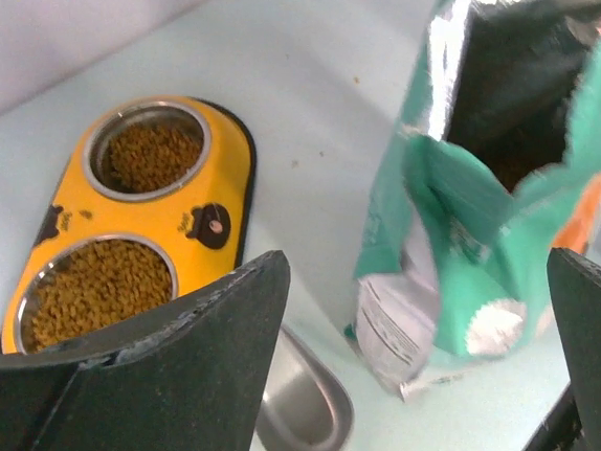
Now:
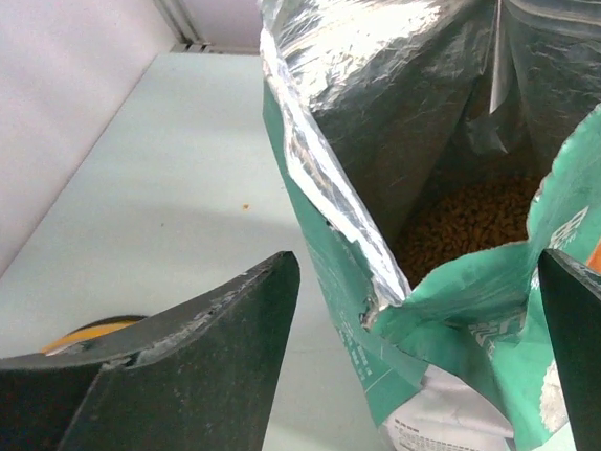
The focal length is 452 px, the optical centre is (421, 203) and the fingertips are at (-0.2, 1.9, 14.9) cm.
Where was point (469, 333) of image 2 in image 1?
[449, 222]
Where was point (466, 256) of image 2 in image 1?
[481, 162]
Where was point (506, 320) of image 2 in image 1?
[474, 238]
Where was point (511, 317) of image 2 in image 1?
[479, 240]
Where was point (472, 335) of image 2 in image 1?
[450, 225]
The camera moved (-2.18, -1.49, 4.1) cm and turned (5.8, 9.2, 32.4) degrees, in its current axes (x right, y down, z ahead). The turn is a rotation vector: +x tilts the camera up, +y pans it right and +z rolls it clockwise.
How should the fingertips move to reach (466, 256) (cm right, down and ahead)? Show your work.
Match in image 1: (481, 162)
Lens distortion: small
Without the rotation = (481, 162) rotated by (-5.8, -9.2, -32.4) degrees = (393, 200)
Parallax in x = 393 − 466 = -73 px
Pixels from centre = 393 − 421 = -28 px
Depth = (focal length × move right − pixels from centre × move ahead) ÷ parallax = (452 × (-2.18) − (-28) × 4.1) ÷ (-73) = (-985.36 − (-114.8)) ÷ (-73) = -870.56 ÷ (-73) = 11.9 cm
Right of the camera = (x − centre x) × depth ÷ focal length = (466 − 421) × 11.9 ÷ 452 = 1.2 cm
Down from the camera = (y − centre y) × depth ÷ focal length = (256 − 203) × 11.9 ÷ 452 = 1.4 cm
From the fingertips = (right, down, depth) − fingertips = (1.2, 1.4, 11.9) − (-0.2, 1.9, 14.9) = (1.4, -0.5, -3.0) cm
If I closed now, would that point be between the fingertips? no
